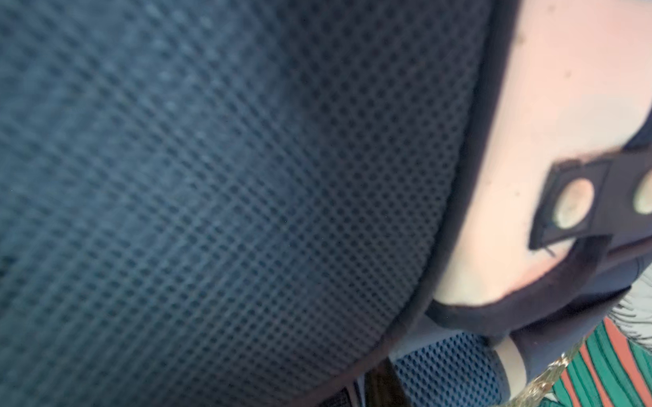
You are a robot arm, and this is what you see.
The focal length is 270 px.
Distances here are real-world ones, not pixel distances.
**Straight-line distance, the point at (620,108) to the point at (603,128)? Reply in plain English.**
A straight line from the point at (620,108) to the point at (603,128) would be 0.005 m long.

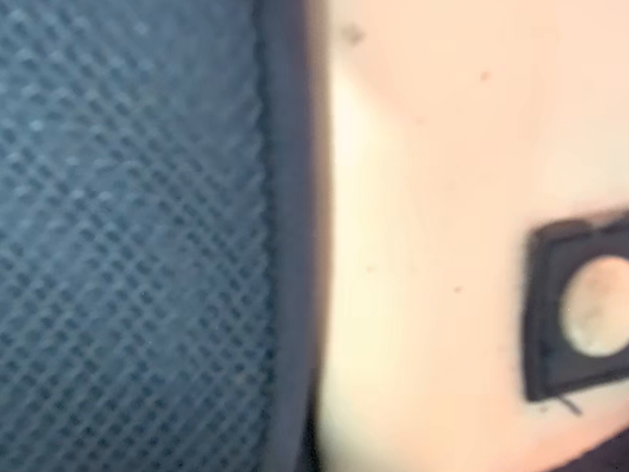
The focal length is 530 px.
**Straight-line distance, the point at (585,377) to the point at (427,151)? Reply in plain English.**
A straight line from the point at (585,377) to the point at (427,151) would be 0.042 m long.

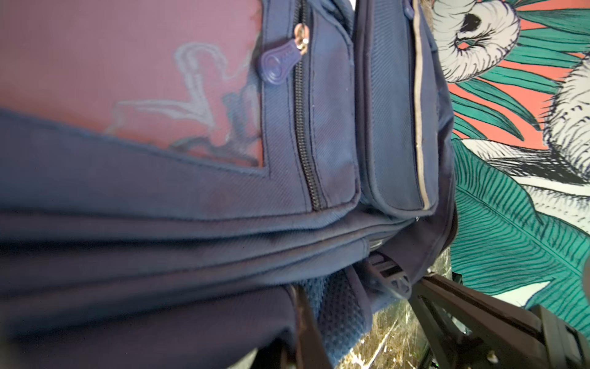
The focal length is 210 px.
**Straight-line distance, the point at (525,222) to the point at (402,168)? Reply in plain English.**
A straight line from the point at (525,222) to the point at (402,168) would be 0.568 m long.

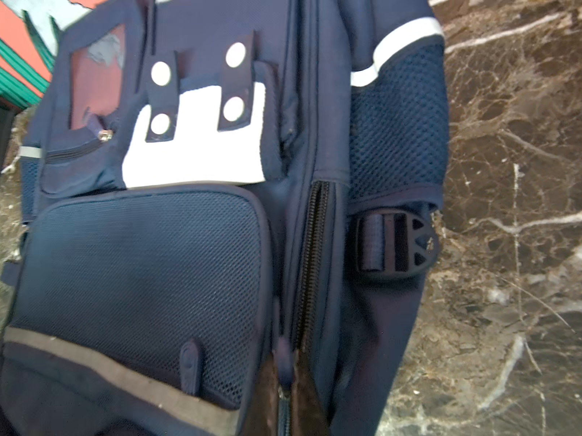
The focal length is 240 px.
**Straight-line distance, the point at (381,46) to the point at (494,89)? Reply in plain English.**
A straight line from the point at (381,46) to the point at (494,89) would be 0.089 m long.

